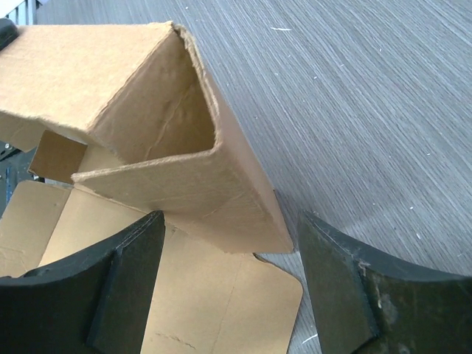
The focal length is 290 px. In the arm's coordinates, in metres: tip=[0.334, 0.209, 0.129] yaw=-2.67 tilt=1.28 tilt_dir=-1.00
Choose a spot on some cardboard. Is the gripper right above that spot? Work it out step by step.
Cardboard: pixel (128, 91)
Where the gripper would land: (227, 215)
Offset right in the picture ≈ -0.013 m
Offset up in the picture ≈ 0.030 m
Picture right, in the arm's axes = (cos(yaw), sin(yaw)) = (cos(-2.67), sin(-2.67)) = (-0.891, -0.454)
Picture up, in the arm's axes = (-sin(yaw), cos(yaw)) = (0.454, -0.891)
Move = offset right × picture right + offset up × picture up = -0.013 × (-0.891, -0.454) + 0.030 × (0.454, -0.891) = (0.025, -0.021) m
New position = tip + move = (0.334, 0.209) + (0.025, -0.021) = (0.359, 0.188) m
Length of the move = √(0.025² + (-0.021)²) = 0.033 m
Lined up (within 0.02 m)? 0.033 ≥ 0.02, so no
